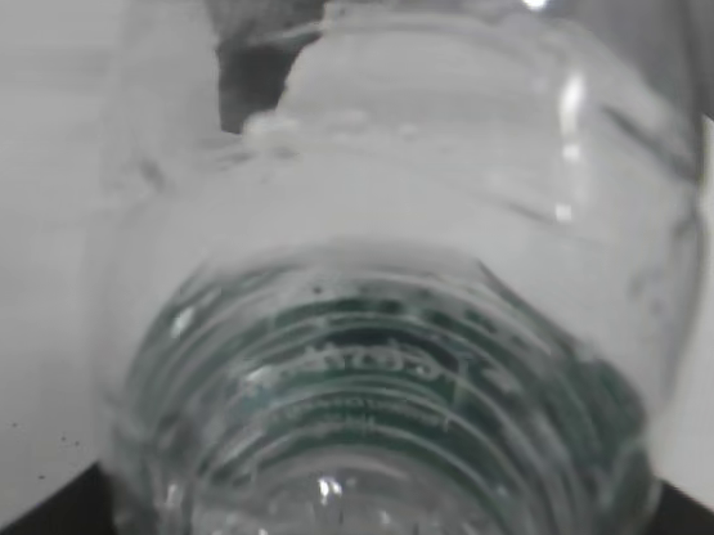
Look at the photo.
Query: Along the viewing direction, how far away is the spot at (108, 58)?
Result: 17.5 in.
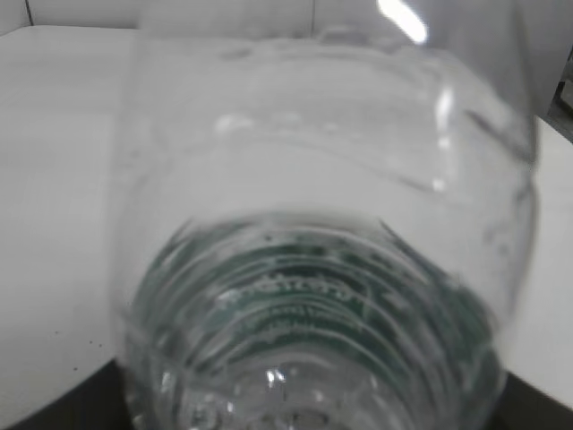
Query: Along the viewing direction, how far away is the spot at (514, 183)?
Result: 11.7 in.
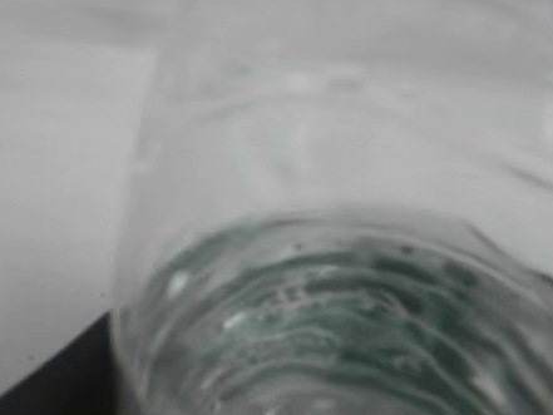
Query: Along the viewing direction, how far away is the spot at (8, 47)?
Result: 14.0 in.
